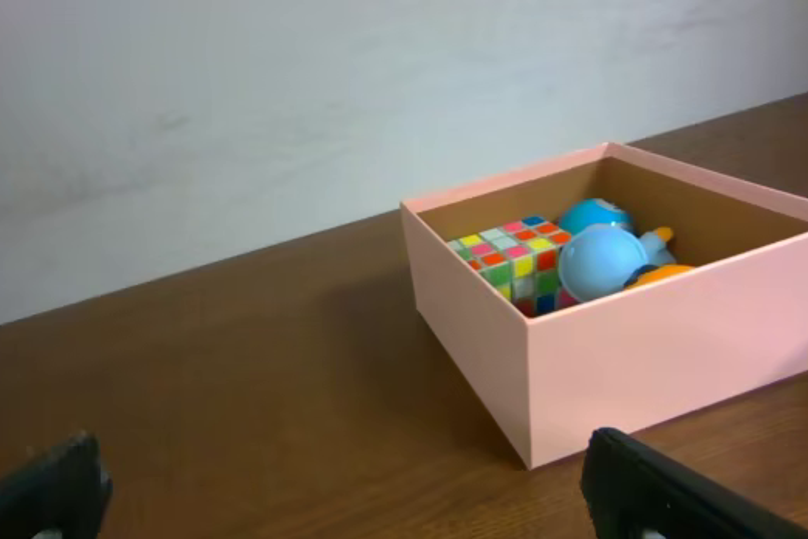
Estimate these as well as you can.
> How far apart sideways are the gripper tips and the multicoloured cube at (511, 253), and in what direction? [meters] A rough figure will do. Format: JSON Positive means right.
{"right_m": 0.12}
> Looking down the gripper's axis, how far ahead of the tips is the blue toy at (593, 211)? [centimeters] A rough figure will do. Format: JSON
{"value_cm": 30}
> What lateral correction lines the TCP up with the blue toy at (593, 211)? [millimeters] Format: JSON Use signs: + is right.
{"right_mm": 190}
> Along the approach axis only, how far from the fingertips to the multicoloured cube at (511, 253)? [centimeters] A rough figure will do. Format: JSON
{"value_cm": 27}
